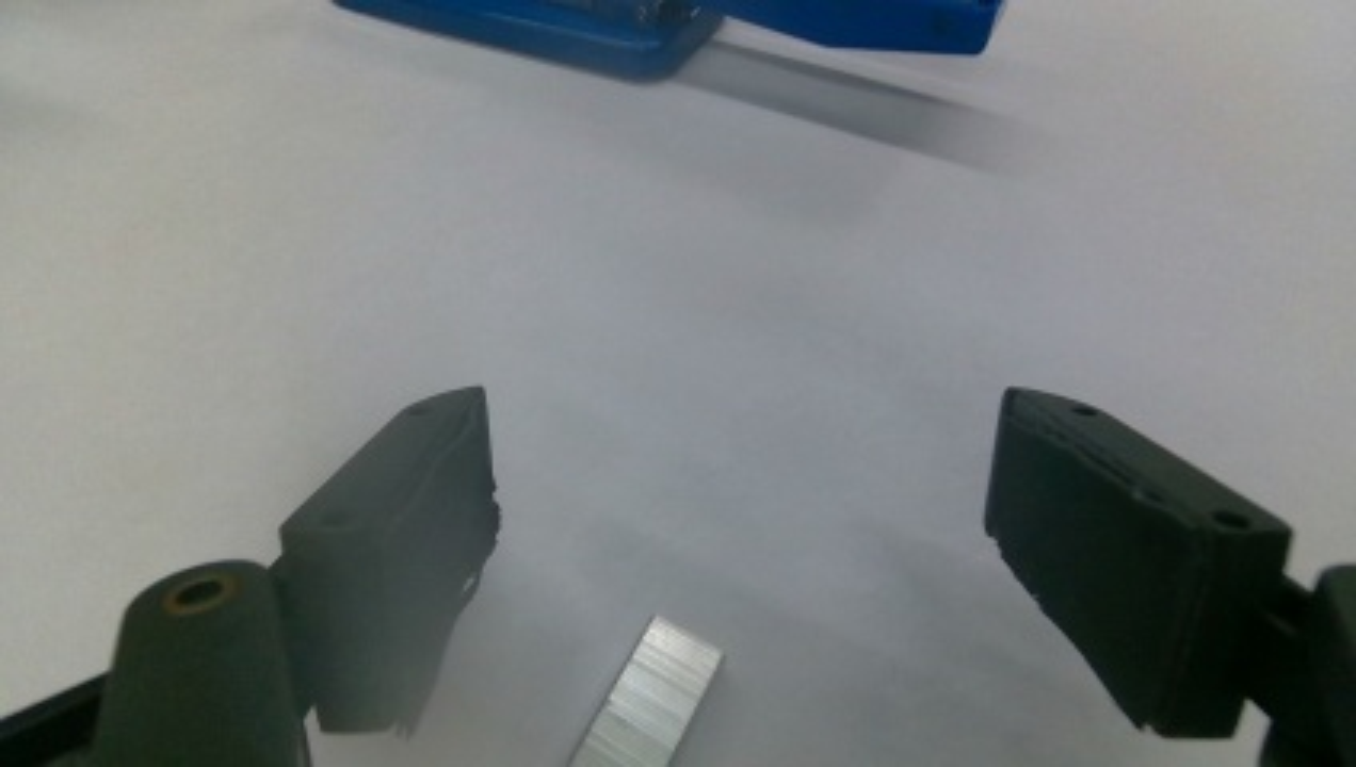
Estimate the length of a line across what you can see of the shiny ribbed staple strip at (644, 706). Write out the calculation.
Real size ~ 1.3 cm
Opposite edges: (614, 690), (687, 731)
Apparent size = sqrt((687 - 614)**2 + (731 - 690)**2) = 84 px
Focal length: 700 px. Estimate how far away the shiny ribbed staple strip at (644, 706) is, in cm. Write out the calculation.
Distance = focal length * real size / apparent size = 700 * 1.3 / 84 = 10.8 cm
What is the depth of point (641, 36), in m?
0.196
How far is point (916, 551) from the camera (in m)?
0.121
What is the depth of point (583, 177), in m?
0.180
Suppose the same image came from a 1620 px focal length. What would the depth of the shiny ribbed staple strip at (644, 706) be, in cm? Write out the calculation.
Distance = focal length * real size / apparent size = 1620 * 1.3 / 84 = 25.1 cm
